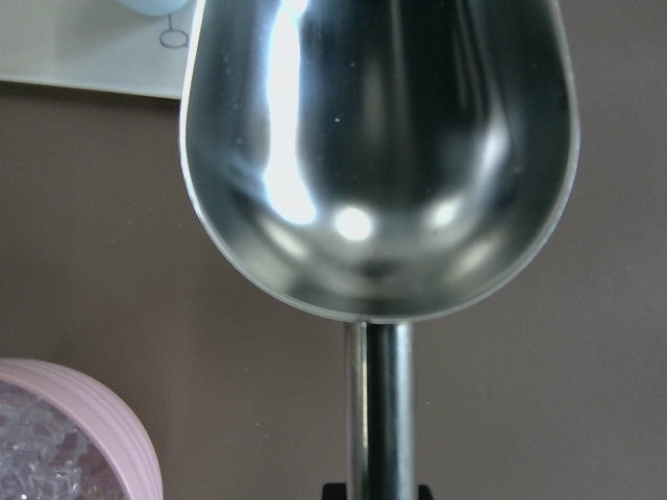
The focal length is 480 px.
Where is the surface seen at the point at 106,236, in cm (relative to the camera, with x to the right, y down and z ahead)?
(-16.0, -0.8, 33.9)

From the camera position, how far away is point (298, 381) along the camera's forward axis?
336 millimetres

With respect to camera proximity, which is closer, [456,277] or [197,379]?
[456,277]

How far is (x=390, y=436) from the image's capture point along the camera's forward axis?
4.16 inches

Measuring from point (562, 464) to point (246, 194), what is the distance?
312 millimetres

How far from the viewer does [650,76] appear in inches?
12.11

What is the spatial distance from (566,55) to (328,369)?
0.840 feet

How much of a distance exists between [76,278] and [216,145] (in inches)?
10.49

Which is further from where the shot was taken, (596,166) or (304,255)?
(596,166)

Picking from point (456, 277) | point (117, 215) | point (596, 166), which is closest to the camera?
point (456, 277)

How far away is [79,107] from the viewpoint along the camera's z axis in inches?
13.12

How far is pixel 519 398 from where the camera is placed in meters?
0.328

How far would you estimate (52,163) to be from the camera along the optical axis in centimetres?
33.8

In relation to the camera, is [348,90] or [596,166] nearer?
[348,90]

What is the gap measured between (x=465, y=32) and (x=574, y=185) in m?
0.222

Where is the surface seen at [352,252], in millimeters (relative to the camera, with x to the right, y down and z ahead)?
(5, 1, 130)

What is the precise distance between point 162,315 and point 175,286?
22mm

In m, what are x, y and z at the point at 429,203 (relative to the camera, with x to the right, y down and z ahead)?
(0.026, -0.012, 0.134)

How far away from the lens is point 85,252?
1.118ft

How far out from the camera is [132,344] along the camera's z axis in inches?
13.49

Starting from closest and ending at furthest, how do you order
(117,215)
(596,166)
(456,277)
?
(456,277), (596,166), (117,215)

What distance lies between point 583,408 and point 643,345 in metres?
0.058

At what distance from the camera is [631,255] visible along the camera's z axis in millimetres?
317
